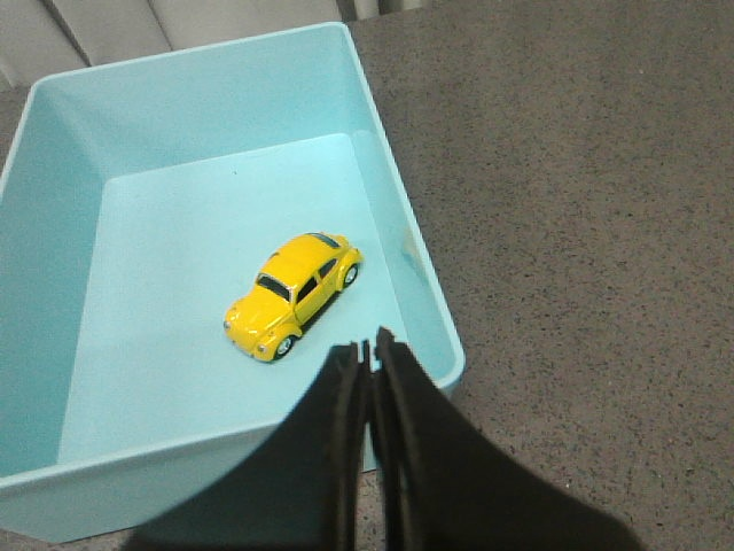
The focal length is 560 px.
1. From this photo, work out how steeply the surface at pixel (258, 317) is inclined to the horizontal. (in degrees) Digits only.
13
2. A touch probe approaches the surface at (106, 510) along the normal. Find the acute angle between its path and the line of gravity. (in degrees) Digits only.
85
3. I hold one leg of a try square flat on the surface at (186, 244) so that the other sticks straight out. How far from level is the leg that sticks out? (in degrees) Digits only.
90
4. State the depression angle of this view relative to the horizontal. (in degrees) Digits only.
52
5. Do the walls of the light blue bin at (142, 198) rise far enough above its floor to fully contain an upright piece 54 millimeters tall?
Yes
